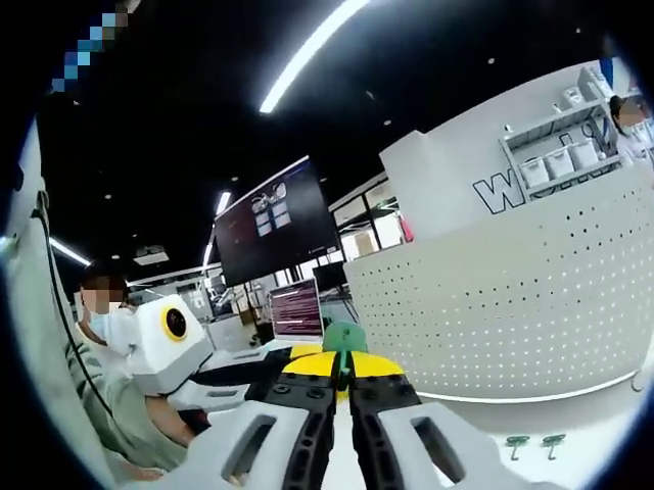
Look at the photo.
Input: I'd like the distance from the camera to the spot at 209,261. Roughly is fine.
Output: 4.9 meters
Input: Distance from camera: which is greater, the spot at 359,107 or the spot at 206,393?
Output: the spot at 359,107
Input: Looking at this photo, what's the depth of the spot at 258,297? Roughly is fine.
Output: 4.4 meters
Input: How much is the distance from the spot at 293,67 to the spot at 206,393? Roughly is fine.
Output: 1.7 meters
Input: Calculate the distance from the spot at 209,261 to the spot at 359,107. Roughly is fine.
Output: 4.9 meters
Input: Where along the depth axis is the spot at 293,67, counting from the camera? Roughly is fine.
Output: 1.1 meters
